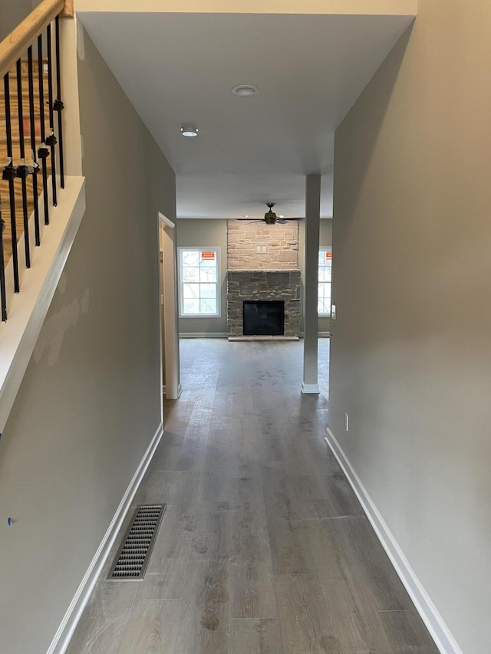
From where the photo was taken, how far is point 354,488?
2.78 meters

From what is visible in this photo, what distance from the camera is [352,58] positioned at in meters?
2.18

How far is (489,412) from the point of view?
1329 millimetres

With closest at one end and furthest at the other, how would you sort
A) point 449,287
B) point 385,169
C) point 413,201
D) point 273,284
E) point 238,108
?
point 449,287, point 413,201, point 385,169, point 238,108, point 273,284

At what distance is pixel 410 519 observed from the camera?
1898 millimetres

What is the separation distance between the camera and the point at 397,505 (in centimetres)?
207

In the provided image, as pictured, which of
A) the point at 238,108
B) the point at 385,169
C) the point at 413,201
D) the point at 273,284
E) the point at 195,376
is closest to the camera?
the point at 413,201

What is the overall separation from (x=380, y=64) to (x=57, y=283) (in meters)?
1.96

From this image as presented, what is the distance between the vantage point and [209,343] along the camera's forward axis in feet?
29.0

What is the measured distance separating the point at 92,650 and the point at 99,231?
1750mm

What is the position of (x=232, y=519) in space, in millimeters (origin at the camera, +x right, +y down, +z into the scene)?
(-78, 1123, 2490)

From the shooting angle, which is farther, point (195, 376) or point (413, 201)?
point (195, 376)

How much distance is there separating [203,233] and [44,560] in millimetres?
8381

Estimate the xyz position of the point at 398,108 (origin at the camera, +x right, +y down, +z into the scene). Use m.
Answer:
(0.73, -1.04, 2.03)

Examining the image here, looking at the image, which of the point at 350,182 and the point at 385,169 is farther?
the point at 350,182

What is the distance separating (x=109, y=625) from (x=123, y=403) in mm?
1116

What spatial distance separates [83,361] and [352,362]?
5.77ft

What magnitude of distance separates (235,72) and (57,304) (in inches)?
63.5

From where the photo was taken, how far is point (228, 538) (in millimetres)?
2305

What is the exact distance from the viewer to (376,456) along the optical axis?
238 centimetres

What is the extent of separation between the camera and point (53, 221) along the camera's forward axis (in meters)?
1.63

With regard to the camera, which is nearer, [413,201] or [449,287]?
[449,287]

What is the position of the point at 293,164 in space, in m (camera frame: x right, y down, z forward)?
(0.48, -1.64, 4.31)
